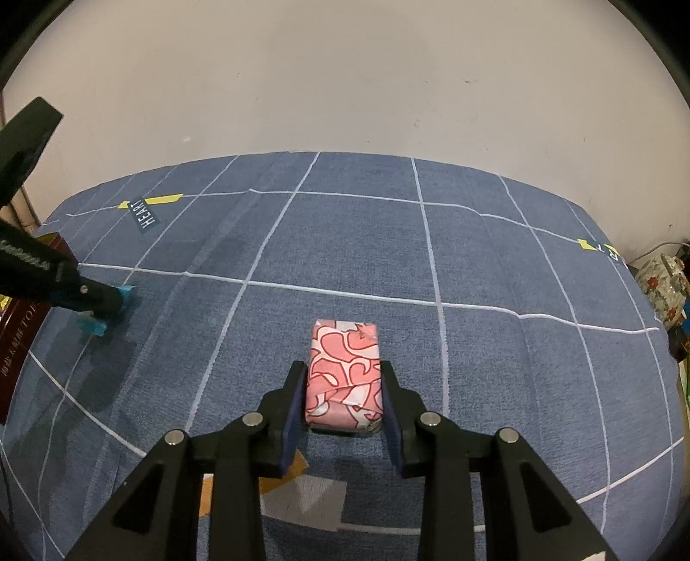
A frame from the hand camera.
Prompt: Tell me by how much pixel column 525, row 245 is farther from the camera than pixel column 508, row 361. Measure in cm. Just the number.
Response: 7.1

Prompt: Find the real distance, not the image one, between pixel column 335, row 120 and pixel column 159, row 404. Measure in cm. Just the number.
Response: 35.7

Prompt: Give me the range from the camera to pixel column 159, row 404. Measure in cm. Just the number.
Response: 11.4

Prompt: Guess how far pixel column 469, row 352 is from the lens. Measure in cm. Just the number.
Response: 13.6

Prompt: how far pixel column 310, row 99 from pixel column 508, row 361
Measure in cm. Just the number.
Response: 35.8

Prompt: From the camera, how far is pixel column 310, row 99 in cm? Just the number.
Response: 27.4

